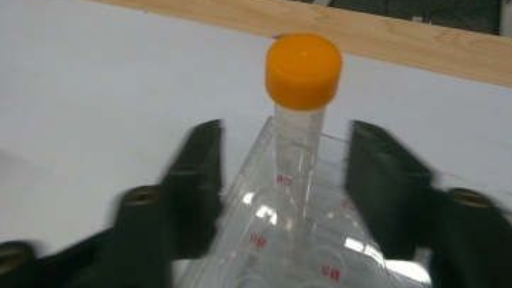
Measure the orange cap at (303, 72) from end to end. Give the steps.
True size ~ 2.1 cm
Endpoints: (303, 34), (303, 109)
Apparent size = 109 - 34 = 75 px
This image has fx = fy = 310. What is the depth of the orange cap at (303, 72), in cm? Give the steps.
Depth = focal length * true size / apparent size = 310 * 2.1 / 75 = 8.7 cm
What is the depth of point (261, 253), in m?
0.166
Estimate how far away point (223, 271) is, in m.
0.163
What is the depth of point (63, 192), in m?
0.198
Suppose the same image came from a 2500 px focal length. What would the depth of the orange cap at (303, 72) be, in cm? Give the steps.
Depth = focal length * true size / apparent size = 2500 * 2.1 / 75 = 70.0 cm
